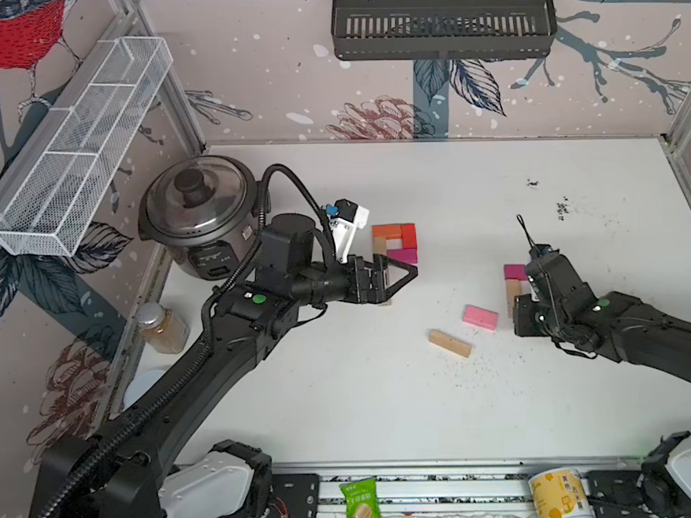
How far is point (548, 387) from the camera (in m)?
0.866
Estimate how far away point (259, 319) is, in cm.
57.6
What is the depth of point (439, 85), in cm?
117.0
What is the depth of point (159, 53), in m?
0.907
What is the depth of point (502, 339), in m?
0.917
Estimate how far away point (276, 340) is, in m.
0.608
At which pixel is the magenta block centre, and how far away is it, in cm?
(410, 256), 101.5 cm
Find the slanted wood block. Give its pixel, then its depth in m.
(440, 339), 0.907 m
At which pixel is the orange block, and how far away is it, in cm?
(387, 232), 105.8 cm
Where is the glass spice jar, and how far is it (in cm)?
(162, 329), 84.4 cm
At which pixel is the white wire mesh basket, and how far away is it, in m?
(49, 210), 0.716 m
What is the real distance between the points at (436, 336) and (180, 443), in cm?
51.6
